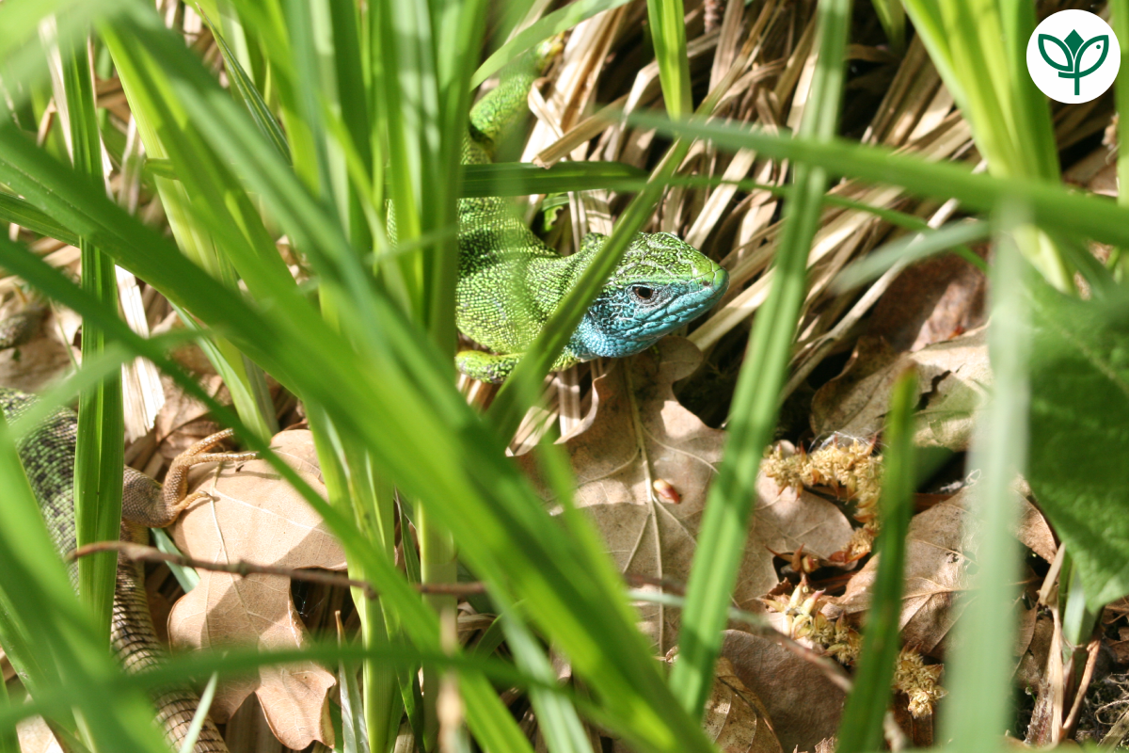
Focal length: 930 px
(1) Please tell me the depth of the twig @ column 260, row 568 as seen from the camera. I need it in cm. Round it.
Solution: 13 cm
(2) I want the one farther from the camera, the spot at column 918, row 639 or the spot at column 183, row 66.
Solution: the spot at column 918, row 639
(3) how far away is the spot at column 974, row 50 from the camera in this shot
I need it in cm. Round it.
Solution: 14 cm
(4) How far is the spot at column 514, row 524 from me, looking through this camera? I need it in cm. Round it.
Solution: 10 cm
